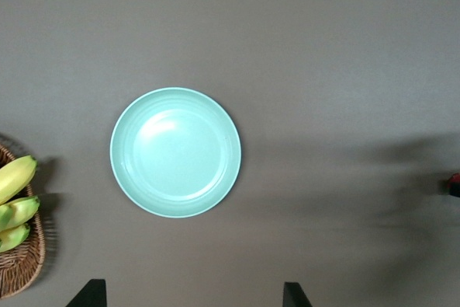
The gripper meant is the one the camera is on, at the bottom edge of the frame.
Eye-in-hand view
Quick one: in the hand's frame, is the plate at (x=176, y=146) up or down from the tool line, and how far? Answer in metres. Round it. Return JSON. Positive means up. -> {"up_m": 0.10}
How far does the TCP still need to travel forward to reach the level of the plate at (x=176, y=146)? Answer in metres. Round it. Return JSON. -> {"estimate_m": 0.32}
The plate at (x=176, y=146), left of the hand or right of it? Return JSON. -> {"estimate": "left"}
